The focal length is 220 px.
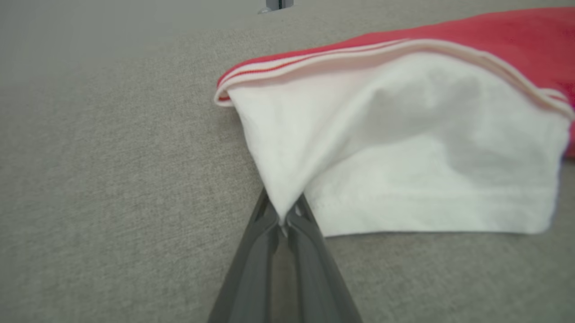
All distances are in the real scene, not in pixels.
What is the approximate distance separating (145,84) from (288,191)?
14.0cm

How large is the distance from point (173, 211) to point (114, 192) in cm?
3.5

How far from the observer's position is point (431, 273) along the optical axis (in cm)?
7.9

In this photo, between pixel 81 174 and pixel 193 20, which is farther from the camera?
pixel 193 20

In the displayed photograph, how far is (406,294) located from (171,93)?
16.7 cm

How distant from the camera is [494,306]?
7.3cm

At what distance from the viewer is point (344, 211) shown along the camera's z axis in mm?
93

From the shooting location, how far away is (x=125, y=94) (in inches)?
5.81

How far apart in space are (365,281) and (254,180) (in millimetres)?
61

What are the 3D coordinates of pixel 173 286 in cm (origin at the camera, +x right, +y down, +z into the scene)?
(-4.3, 4.3, 8.1)

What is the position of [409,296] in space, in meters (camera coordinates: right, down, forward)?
(0.043, 0.045, 0.076)

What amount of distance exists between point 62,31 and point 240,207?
57.1cm

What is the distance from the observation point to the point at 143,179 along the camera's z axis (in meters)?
0.106

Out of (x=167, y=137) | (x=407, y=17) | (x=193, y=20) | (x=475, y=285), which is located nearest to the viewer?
(x=475, y=285)

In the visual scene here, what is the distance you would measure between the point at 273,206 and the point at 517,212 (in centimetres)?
10.4

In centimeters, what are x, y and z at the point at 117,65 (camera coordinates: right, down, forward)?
(-13.9, -8.7, 17.4)

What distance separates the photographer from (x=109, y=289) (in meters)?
0.081

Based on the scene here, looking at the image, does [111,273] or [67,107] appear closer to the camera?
[111,273]

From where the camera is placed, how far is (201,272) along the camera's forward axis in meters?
0.083

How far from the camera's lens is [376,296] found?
0.076 metres

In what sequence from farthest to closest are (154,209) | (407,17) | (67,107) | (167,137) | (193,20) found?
1. (193,20)
2. (407,17)
3. (67,107)
4. (167,137)
5. (154,209)

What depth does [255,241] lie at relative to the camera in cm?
7.0
